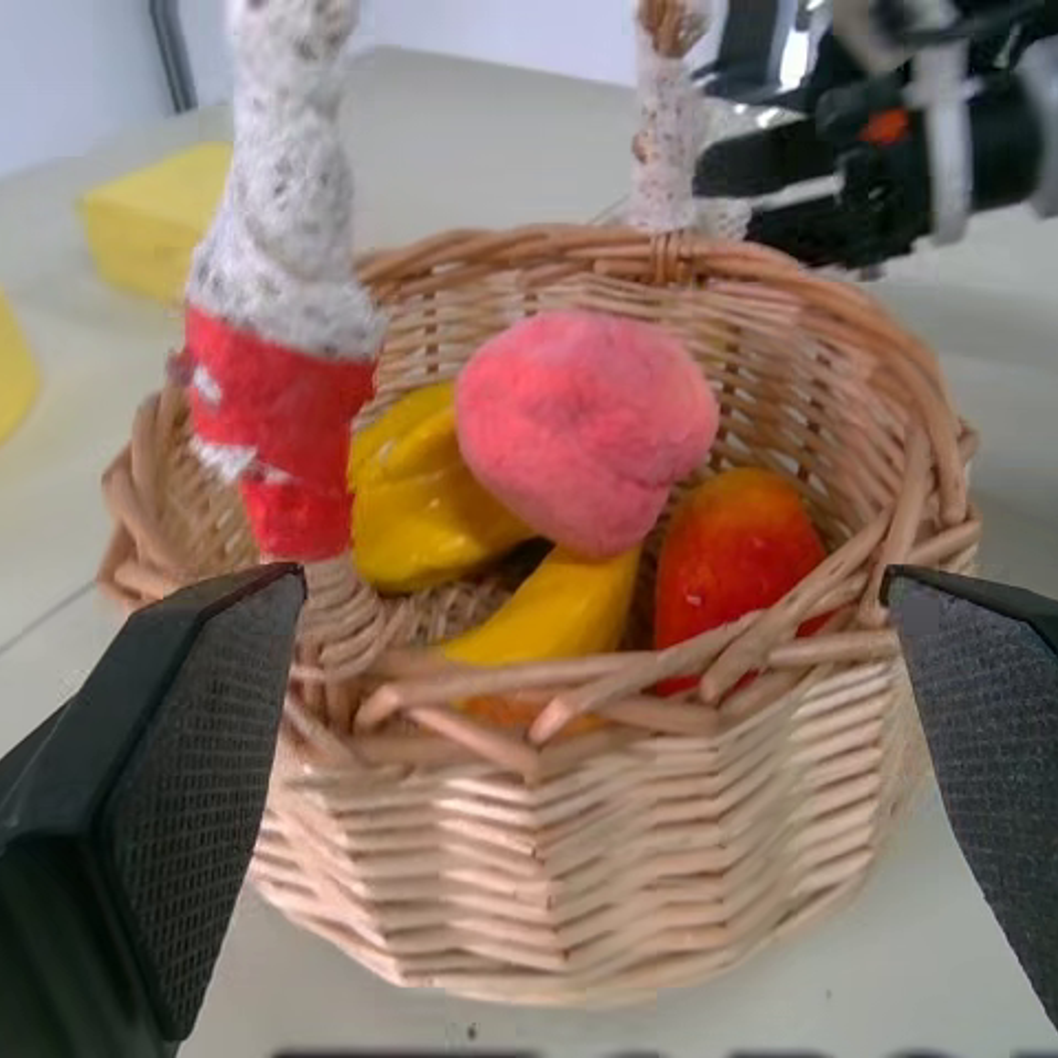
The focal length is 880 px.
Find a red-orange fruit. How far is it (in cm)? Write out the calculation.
Pixel: (737, 552)
Edges: (654, 577), (809, 514)
Span in pixels = √((809 − 654)² + (577 − 514)²) = 167 px
Physical span ≈ 4.6 cm
Distance = focal length × physical span ÷ span in pixels = 880 × 4.6 ÷ 167 = 24.2 cm
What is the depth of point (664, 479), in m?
0.222
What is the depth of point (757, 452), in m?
0.273
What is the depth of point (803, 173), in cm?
31.3
